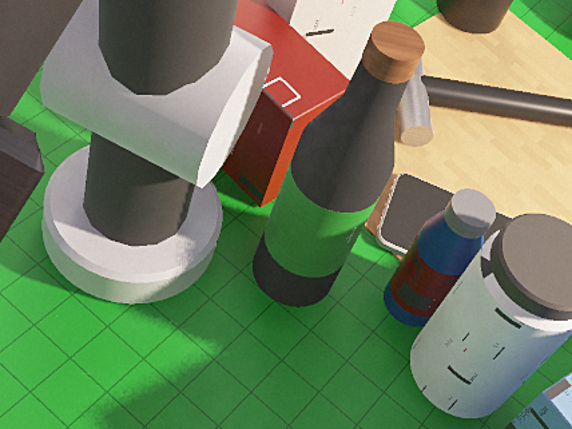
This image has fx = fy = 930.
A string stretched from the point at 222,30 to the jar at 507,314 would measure 22.9 centimeters.
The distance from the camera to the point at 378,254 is 69.9 centimeters.
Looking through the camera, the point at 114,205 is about 57.9 centimeters away.
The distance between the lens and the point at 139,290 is 60.9 centimeters.
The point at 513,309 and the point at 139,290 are 23.8 centimeters apart.
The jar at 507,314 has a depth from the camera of 53.4 centimeters.
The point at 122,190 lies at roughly 56.6 centimeters from the camera.
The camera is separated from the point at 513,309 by 53.2 centimeters.
